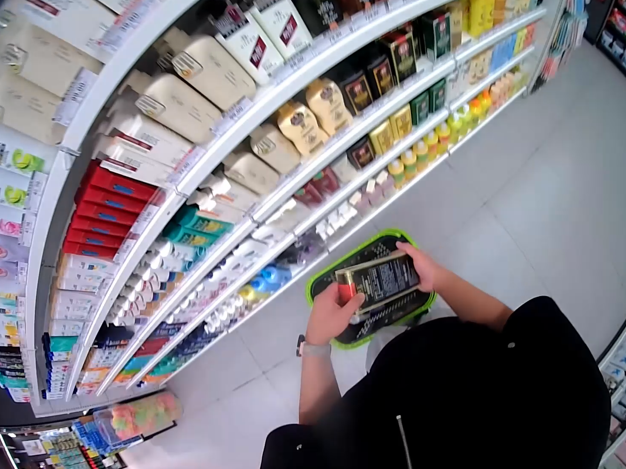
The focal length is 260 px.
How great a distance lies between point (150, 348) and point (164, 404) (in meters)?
0.854

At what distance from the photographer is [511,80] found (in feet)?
3.093

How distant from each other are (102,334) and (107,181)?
0.763m

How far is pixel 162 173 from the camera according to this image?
485mm

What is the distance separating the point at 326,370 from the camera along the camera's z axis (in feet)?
1.475

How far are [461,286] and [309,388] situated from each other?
356 mm

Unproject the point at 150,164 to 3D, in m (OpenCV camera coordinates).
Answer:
(-0.334, -0.141, 0.446)

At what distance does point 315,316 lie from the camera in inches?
18.40

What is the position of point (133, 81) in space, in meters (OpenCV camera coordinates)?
(-0.310, -0.258, 0.307)

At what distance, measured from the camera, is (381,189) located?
3.964ft

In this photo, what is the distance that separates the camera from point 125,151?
37.7 cm

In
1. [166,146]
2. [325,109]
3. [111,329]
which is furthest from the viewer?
[111,329]

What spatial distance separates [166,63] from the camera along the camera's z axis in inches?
13.74

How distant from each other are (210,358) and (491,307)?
1.757 m

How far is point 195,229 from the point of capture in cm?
72.3

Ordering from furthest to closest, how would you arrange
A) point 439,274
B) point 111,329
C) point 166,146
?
point 111,329 → point 439,274 → point 166,146

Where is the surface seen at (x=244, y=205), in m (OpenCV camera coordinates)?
(-0.204, -0.087, 0.758)

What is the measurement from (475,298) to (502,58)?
120.1cm

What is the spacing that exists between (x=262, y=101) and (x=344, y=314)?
1.474 feet

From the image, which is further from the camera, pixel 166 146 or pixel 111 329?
pixel 111 329

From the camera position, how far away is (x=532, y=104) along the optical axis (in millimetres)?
1011

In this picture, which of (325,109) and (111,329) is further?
(111,329)
